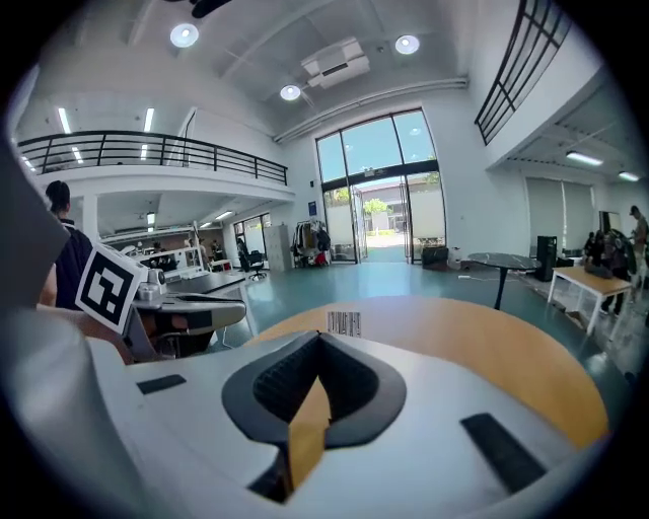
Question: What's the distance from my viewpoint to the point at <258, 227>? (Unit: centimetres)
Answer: 591.9 cm

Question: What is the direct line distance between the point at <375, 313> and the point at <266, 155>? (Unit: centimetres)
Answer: 519.5 cm

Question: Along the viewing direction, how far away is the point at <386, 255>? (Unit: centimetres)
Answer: 414.9 cm

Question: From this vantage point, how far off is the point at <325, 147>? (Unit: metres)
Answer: 4.127 m

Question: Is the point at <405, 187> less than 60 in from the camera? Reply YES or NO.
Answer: NO

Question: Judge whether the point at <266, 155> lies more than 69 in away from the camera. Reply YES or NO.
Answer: YES

